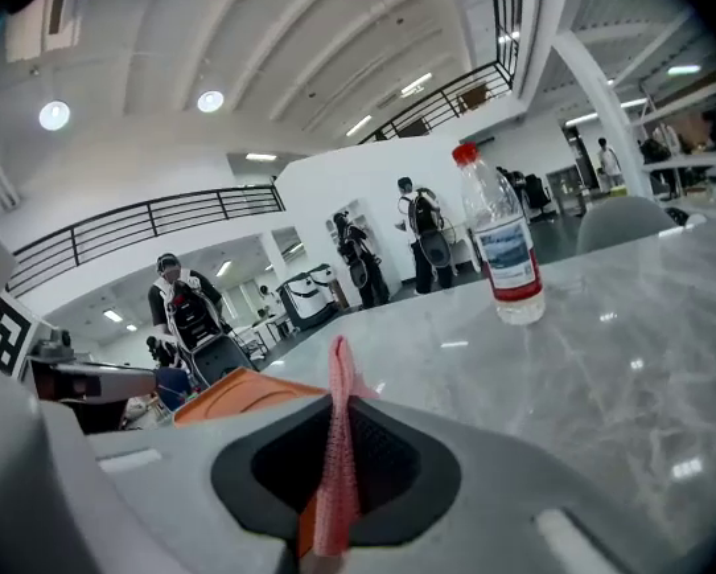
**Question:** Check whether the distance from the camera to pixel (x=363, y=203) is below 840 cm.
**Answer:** yes

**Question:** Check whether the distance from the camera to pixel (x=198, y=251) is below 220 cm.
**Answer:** no

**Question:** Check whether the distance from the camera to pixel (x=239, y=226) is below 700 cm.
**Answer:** yes

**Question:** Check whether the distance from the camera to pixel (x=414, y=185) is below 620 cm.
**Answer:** yes

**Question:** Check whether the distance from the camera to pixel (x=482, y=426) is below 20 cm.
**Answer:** yes

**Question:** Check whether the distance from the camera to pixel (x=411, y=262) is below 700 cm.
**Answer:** yes

